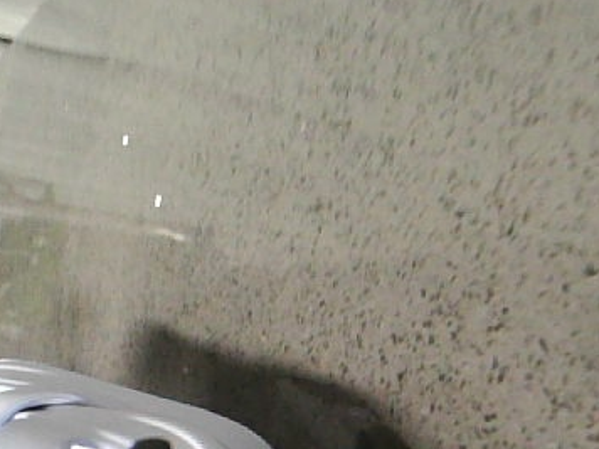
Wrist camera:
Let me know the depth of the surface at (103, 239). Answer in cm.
52.9 cm
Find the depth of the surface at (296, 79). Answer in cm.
33.3 cm
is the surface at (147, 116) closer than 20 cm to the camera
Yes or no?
no
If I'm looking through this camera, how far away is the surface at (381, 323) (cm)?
26.0 cm
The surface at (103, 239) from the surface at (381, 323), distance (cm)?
31.0 cm
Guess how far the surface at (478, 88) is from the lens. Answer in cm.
23.9 cm
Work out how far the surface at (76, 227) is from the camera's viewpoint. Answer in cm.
59.0 cm
